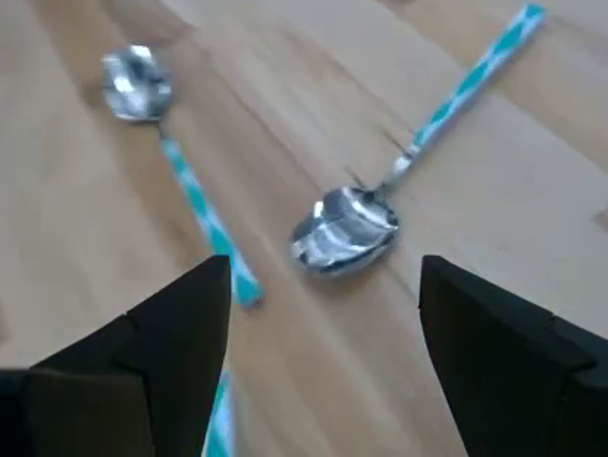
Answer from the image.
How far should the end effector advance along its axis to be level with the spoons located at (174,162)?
14.6 cm
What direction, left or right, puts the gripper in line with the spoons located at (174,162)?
left
